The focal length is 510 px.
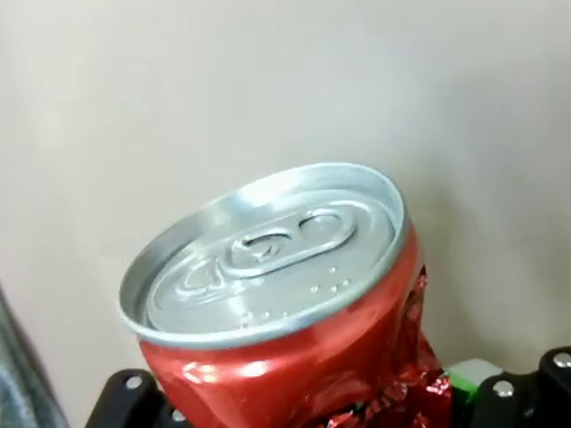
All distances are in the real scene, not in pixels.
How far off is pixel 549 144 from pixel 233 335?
0.357 ft

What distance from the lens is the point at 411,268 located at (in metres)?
0.10

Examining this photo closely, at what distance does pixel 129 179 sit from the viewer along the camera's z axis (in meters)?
0.18

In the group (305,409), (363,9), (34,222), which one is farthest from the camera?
(34,222)

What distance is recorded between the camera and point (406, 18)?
14.9cm

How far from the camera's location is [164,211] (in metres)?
0.18

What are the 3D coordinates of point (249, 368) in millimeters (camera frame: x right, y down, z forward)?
(-7, 26, 85)

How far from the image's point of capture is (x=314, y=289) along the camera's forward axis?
92 millimetres

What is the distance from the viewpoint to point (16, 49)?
0.20 metres

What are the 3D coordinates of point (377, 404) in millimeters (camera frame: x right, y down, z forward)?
(17, 38, 94)

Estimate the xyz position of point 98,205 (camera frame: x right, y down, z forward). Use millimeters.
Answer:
(-73, -3, 190)

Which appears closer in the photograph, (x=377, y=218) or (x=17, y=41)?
(x=377, y=218)

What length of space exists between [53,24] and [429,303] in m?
0.19

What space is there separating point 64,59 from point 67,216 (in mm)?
65

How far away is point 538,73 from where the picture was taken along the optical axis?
0.447ft

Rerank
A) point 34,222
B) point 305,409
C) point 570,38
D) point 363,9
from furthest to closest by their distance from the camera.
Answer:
point 34,222 → point 363,9 → point 570,38 → point 305,409

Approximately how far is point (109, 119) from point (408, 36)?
0.373ft

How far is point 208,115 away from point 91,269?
0.08m

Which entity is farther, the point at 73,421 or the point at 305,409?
the point at 73,421

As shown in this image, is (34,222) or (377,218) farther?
(34,222)

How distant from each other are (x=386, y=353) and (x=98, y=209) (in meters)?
0.14

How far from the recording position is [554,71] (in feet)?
0.44

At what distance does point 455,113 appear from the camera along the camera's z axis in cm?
14.6
